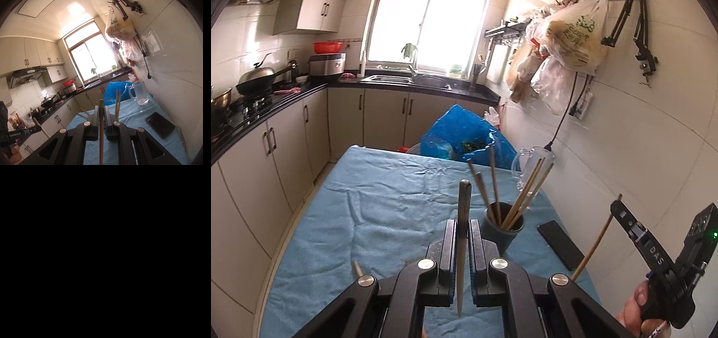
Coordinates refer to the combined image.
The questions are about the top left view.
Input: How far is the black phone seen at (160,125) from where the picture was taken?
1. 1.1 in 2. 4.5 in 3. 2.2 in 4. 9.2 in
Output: 4
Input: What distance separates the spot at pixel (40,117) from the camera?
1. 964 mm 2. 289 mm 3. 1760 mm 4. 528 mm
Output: 1
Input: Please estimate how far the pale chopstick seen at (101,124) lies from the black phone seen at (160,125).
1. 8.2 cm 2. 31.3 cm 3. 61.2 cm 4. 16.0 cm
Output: 2
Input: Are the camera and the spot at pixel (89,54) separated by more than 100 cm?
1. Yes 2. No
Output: 1
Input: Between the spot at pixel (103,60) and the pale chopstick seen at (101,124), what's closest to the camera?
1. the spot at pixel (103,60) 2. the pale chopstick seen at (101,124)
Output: 2
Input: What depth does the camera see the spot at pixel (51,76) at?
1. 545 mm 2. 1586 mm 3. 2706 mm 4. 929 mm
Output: 2
